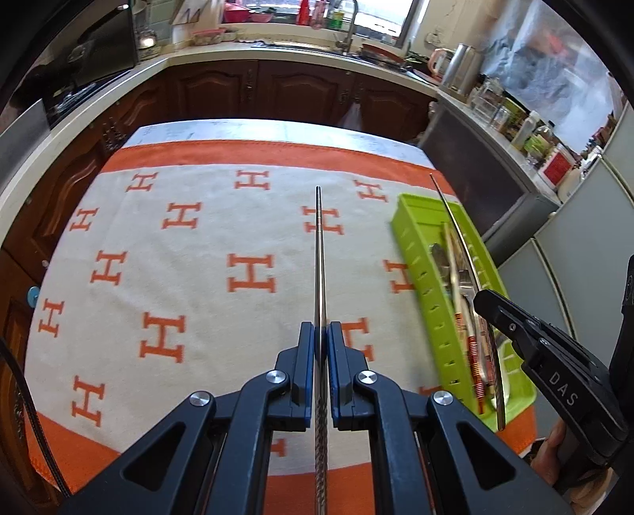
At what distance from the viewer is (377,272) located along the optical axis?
10.65 inches

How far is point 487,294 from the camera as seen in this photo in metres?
0.135

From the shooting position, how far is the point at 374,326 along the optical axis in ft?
0.769

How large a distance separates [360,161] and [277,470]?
0.443 metres

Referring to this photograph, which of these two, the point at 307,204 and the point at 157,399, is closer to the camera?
the point at 157,399

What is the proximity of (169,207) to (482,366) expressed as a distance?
41.4 cm

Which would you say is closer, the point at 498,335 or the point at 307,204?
the point at 498,335

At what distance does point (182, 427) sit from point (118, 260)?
0.813 feet

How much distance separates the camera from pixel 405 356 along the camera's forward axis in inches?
8.74

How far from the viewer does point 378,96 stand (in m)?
0.776

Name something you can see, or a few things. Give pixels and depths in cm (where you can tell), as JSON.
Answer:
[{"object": "thin metal chopstick", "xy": [319, 257]}, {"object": "green tray", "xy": [420, 285], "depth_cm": 25.9}]

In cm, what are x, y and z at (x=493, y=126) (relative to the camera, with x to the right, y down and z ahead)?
(69.8, -55.9, 64.2)

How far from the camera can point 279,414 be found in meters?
0.066

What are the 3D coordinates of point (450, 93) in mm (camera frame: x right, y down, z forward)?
(609, -793, 760)

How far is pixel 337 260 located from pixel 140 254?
0.224 meters

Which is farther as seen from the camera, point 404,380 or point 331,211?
point 331,211

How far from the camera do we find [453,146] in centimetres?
72.5

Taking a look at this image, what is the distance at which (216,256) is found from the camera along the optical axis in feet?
0.789
